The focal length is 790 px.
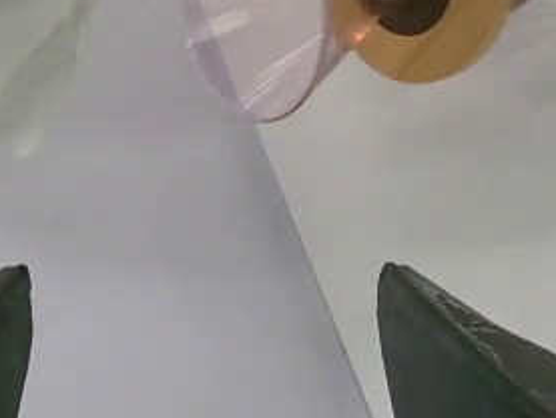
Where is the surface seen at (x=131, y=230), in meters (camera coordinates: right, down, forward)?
(-0.137, 0.019, 0.724)

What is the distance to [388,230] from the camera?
27.50 inches

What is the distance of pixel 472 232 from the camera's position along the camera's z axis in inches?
24.50

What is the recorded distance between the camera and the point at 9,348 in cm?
13.1

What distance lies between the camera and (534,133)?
1.797 feet

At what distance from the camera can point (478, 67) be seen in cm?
56.5

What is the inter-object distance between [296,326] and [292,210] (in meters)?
0.12

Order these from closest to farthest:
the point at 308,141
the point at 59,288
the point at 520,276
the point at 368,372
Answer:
the point at 520,276 → the point at 59,288 → the point at 308,141 → the point at 368,372

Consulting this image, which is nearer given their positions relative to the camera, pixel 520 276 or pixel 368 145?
pixel 520 276

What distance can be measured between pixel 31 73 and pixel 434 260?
0.47 metres

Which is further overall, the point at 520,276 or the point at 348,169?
the point at 348,169

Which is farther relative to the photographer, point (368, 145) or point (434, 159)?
point (368, 145)

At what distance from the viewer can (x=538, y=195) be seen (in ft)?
1.84

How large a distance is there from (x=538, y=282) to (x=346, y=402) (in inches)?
11.77

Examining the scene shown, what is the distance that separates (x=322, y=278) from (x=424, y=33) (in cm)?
42.6

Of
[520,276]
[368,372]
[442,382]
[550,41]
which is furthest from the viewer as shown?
[368,372]

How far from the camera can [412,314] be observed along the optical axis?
0.415ft

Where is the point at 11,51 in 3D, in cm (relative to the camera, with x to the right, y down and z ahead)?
(-8.7, -5.1, 24.8)

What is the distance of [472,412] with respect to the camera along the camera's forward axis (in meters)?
0.10

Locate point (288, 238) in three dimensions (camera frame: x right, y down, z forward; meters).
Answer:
(0.009, 0.030, 0.817)

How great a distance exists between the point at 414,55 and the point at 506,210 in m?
0.21

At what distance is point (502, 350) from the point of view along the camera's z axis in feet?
0.34

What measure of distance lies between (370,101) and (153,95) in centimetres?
22.3
